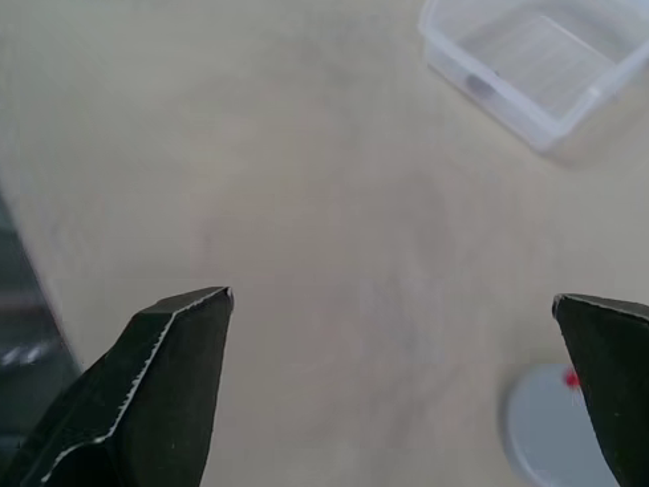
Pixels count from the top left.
Tell me if the spot at (442, 331) is beyond 0.4 metres from the camera. Write 1 for yes and 0 for no.
=> 0
Tell me which of the spot at (74, 474) and the spot at (398, 459) is more distant from the lens.
=> the spot at (398, 459)
depth of the spot at (49, 189)
=> 0.246 metres
Tell me which of the spot at (426, 163) and the spot at (300, 23) sits nearer to the lens.
=> the spot at (426, 163)
I need to know: is the spot at (385, 171) over 0.4 metres from the camera? Write 1 for yes and 0 for no.
=> 0
Find the real distance, not the image one, between the spot at (442, 331) and the spot at (49, 189).
=> 0.188 metres
